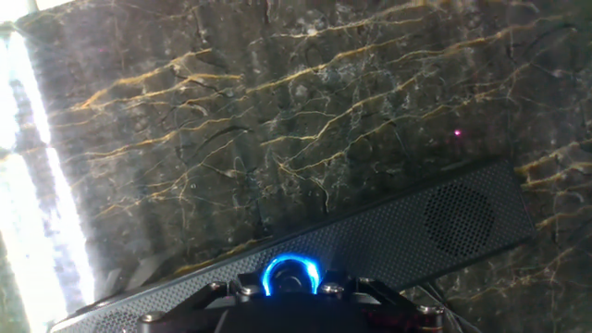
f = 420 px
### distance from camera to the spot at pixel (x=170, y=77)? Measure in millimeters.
319mm.

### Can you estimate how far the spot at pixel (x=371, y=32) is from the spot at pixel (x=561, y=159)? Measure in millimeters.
176mm.

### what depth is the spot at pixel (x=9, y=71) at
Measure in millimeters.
319mm.

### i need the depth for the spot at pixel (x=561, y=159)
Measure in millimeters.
324mm.

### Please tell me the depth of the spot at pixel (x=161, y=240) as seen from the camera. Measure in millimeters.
331mm.

